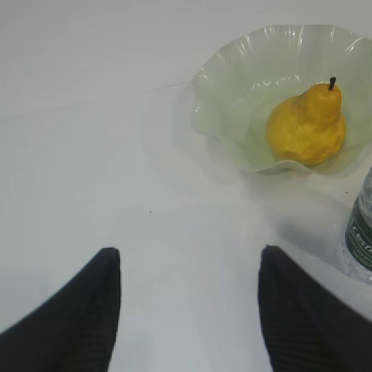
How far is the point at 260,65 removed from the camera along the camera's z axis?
458 millimetres

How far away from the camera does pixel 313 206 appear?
1.204 feet

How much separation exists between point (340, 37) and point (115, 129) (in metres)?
0.283

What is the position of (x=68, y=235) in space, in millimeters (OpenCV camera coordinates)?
(-120, 50, 391)

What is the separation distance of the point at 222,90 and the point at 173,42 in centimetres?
16.1

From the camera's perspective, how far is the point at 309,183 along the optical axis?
0.382 metres

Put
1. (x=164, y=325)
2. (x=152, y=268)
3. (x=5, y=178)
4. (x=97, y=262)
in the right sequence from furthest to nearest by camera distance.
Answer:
(x=5, y=178), (x=152, y=268), (x=164, y=325), (x=97, y=262)

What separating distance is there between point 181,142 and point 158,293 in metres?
0.177

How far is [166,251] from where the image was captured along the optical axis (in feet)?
1.194

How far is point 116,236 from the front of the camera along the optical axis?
381mm

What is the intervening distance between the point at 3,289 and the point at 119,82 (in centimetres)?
29.6

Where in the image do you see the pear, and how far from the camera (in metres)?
[306, 125], 0.347 metres

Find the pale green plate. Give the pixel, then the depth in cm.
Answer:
[228, 86], 44.4 cm

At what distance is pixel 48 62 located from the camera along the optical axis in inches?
22.48

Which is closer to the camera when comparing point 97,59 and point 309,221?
point 309,221

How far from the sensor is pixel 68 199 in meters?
0.418

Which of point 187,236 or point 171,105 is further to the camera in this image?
point 171,105

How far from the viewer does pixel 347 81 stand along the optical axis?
0.434 meters

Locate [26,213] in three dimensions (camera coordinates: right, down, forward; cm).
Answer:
(-17.3, 3.0, 41.5)
